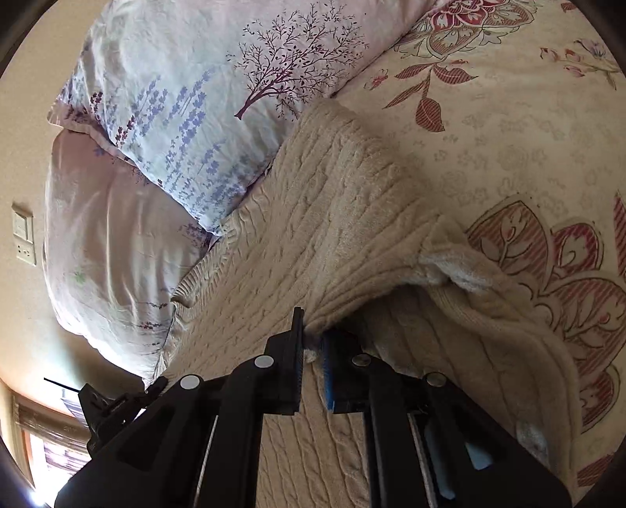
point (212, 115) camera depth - 0.18 m.
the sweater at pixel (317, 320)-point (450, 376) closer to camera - Point (450, 376).
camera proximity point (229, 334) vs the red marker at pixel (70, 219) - Not found.
